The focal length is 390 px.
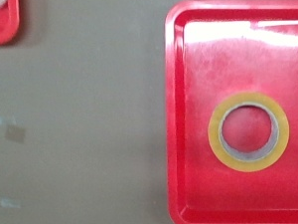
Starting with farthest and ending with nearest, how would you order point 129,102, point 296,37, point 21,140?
1. point 21,140
2. point 129,102
3. point 296,37

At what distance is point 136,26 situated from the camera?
0.581 meters

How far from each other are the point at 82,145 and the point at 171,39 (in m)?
0.214

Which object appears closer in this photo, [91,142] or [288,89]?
[288,89]

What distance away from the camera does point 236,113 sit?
0.562 m

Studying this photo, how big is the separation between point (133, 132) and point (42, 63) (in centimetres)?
17.0

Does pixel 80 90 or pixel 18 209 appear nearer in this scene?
pixel 80 90

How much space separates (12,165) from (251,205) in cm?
37.8

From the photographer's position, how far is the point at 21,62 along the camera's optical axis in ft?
2.035

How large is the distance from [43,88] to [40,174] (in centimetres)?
13.4

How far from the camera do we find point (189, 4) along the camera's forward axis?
53.6cm

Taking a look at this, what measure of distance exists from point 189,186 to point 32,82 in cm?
28.6

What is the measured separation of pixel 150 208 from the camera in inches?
23.80

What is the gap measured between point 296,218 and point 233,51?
264mm

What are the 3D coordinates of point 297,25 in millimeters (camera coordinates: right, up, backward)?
(213, 125, -531)

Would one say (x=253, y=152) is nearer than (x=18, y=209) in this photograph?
Yes

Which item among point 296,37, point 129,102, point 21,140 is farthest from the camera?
point 21,140

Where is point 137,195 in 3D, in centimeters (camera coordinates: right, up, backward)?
(-1.6, -13.0, -60.7)

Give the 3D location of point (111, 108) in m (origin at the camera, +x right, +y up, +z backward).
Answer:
(-0.054, 0.005, -0.601)

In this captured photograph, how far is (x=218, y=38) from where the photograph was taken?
0.556 m

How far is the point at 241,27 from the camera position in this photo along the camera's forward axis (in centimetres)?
54.8

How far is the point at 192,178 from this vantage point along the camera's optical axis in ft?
1.912

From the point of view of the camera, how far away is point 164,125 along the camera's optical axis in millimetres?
588
